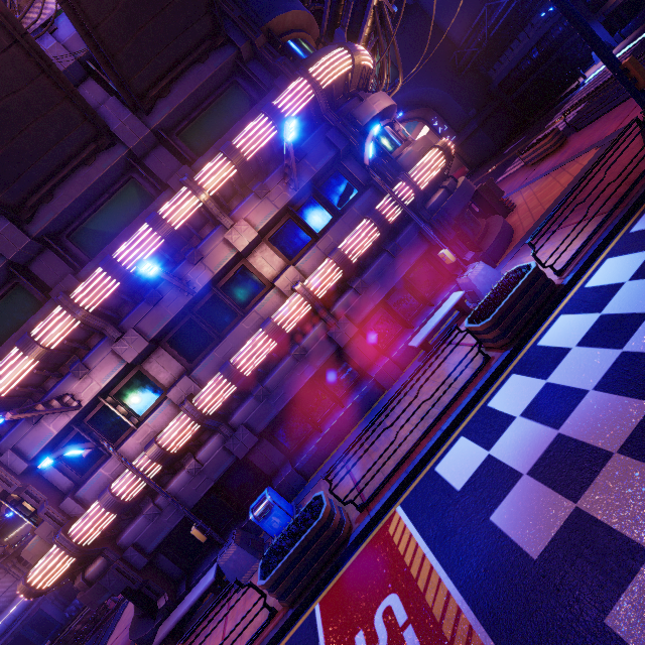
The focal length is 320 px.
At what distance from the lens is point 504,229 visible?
1281cm

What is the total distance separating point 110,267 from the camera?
9.41 m

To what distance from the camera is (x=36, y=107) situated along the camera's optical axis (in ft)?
27.1

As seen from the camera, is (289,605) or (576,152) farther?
(576,152)

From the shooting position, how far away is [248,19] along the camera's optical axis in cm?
1070

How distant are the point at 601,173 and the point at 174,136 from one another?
47.7ft

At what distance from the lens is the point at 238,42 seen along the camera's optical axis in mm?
10805

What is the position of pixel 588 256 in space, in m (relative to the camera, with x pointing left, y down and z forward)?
(-6.56, -1.63, 7.97)

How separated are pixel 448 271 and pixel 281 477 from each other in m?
9.62

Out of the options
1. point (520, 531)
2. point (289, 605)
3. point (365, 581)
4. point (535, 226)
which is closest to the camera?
point (520, 531)

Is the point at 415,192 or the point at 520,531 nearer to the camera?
the point at 520,531

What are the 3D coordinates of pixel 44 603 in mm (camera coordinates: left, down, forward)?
(24133, 24396, 28031)

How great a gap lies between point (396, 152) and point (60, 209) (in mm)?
11658

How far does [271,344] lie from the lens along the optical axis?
1020cm

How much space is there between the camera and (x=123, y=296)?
9.99 metres

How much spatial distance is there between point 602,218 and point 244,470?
13426 mm

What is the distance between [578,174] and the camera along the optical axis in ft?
40.2

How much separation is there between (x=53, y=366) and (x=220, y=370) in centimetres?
515

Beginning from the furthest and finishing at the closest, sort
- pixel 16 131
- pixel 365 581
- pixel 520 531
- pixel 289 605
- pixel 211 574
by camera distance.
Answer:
1. pixel 211 574
2. pixel 16 131
3. pixel 289 605
4. pixel 365 581
5. pixel 520 531

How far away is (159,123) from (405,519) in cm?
1331

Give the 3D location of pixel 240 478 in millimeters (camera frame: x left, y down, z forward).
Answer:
(2915, 5526, 11445)

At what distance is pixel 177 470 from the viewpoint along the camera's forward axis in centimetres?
1063

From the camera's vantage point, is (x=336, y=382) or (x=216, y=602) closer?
(x=216, y=602)
